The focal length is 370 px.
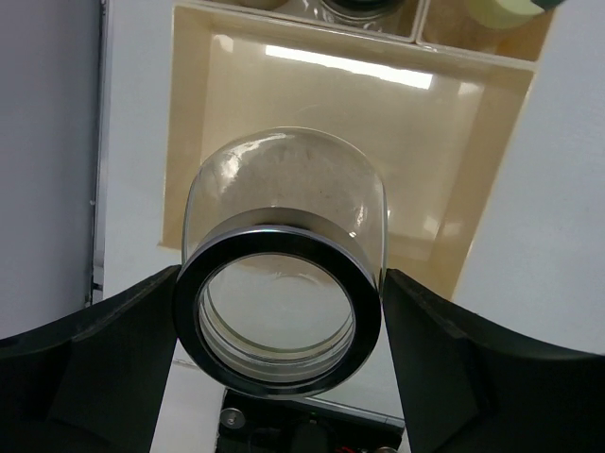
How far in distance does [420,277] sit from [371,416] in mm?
187

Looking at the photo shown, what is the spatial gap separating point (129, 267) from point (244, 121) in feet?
0.623

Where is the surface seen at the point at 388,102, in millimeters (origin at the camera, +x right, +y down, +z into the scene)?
(71, -104, 292)

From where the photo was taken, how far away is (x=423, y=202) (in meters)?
0.316

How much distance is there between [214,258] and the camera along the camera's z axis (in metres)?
0.114

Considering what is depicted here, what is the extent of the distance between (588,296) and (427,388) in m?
0.329

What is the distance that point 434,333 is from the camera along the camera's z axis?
90mm

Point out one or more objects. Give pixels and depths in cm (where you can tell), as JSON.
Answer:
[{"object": "pale wooden tray", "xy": [444, 151], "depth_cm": 30.1}, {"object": "wide clear jar", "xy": [284, 274]}]

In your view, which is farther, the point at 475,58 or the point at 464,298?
the point at 464,298

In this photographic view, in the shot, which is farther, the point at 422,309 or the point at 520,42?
the point at 520,42

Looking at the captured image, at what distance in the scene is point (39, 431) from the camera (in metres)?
0.070

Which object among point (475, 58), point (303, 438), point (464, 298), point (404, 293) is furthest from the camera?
point (303, 438)

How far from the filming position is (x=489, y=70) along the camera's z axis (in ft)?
0.806

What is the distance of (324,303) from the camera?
13.1 cm

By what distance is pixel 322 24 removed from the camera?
216 millimetres

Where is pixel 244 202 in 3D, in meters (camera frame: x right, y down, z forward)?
(-0.020, -0.011, 0.135)

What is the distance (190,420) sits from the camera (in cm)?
42.9

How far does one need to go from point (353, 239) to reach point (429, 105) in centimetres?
21.2
